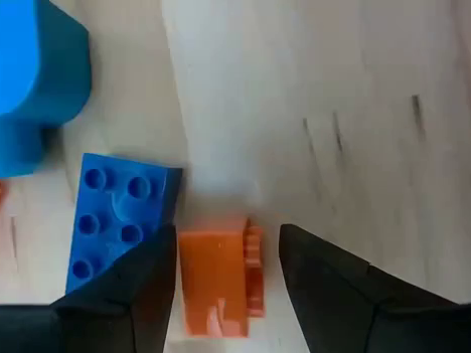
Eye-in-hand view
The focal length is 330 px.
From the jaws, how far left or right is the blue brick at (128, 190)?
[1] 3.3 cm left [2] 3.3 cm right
1
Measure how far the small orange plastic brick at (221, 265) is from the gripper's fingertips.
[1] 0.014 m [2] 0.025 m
1
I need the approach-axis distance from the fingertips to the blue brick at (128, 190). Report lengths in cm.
0.6 cm
